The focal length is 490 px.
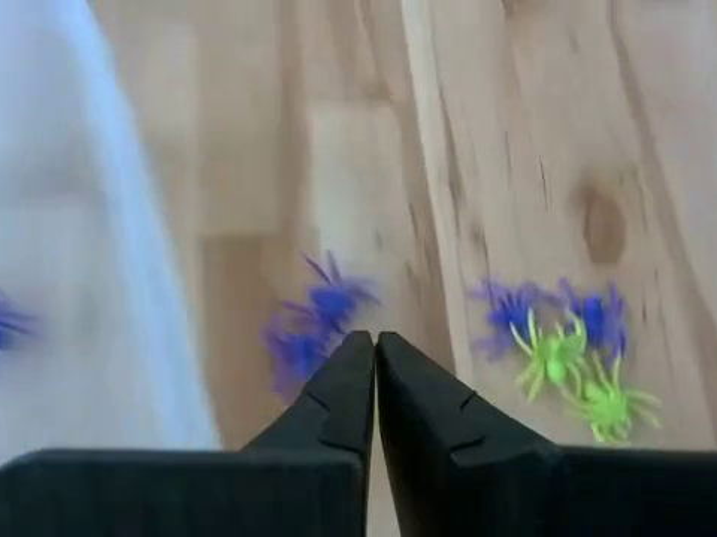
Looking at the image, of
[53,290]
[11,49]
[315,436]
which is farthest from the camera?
[11,49]

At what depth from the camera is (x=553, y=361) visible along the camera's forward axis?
175 millimetres

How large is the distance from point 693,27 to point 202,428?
261 millimetres

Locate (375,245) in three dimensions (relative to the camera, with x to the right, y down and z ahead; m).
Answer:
(0.006, -0.009, 0.181)

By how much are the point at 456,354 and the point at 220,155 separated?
0.12 m

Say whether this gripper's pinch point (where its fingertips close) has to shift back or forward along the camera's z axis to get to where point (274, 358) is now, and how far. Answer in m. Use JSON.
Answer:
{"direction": "forward", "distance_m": 0.058}

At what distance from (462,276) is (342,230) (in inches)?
1.86

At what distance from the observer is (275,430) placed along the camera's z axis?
63mm

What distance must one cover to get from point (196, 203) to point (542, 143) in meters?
0.14

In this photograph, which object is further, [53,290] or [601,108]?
[601,108]

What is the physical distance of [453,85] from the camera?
20.1 cm

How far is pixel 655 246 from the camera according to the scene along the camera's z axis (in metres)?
0.19

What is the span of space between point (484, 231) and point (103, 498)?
0.17 m

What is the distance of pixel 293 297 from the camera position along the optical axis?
6.82 inches

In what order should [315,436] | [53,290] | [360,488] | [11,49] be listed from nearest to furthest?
[360,488]
[315,436]
[53,290]
[11,49]

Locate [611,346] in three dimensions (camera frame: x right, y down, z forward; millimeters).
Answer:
(91, 28, 179)

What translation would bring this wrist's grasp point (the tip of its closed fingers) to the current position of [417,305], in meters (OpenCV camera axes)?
(0.017, -0.007, 0.067)

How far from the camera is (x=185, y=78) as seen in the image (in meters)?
0.19

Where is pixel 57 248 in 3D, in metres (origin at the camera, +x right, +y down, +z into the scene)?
(-0.110, -0.007, 0.170)

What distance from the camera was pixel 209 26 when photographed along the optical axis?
198 millimetres

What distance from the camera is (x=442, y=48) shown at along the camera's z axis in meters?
0.20

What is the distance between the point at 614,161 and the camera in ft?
0.65

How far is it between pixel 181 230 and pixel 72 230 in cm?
4.0

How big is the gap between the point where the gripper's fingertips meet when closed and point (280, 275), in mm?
75

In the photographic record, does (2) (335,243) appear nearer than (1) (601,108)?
Yes

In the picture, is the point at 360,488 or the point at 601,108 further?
the point at 601,108

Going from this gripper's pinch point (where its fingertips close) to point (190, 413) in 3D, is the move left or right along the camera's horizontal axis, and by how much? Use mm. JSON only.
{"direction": "left", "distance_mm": 61}
